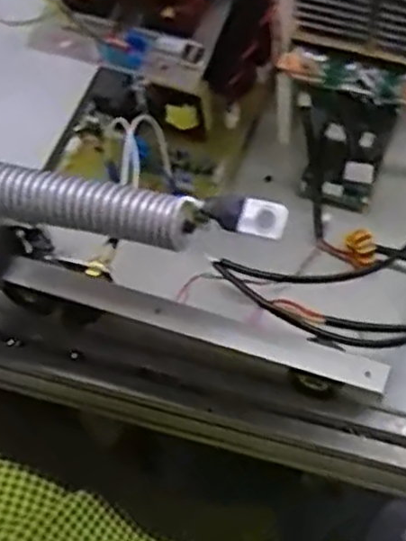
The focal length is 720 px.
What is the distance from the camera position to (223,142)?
2.029ft

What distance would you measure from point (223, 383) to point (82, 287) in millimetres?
121

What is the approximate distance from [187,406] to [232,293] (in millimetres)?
93

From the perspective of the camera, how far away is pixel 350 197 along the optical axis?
59.9 cm

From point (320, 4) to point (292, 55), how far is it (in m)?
0.037

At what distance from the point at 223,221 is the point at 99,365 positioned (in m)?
0.201

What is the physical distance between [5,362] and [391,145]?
14.16 inches

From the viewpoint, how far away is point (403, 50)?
0.522 metres

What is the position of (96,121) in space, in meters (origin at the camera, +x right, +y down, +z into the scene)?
(-0.081, -0.114, 0.627)

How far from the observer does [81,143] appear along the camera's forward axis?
0.627 meters

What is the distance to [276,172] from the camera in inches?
24.72

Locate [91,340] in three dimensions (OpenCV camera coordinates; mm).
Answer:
(-85, 56, 568)

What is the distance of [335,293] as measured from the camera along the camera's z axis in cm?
55.8

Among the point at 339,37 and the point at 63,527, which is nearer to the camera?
the point at 339,37

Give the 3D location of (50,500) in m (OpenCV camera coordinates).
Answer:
(-0.143, 0.217, 0.669)

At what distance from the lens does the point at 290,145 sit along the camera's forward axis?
63.7 centimetres

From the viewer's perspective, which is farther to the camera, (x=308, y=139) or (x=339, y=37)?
(x=308, y=139)

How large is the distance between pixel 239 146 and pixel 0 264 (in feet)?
0.724

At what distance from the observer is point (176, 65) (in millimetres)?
516

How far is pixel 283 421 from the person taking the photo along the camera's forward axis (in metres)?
0.530
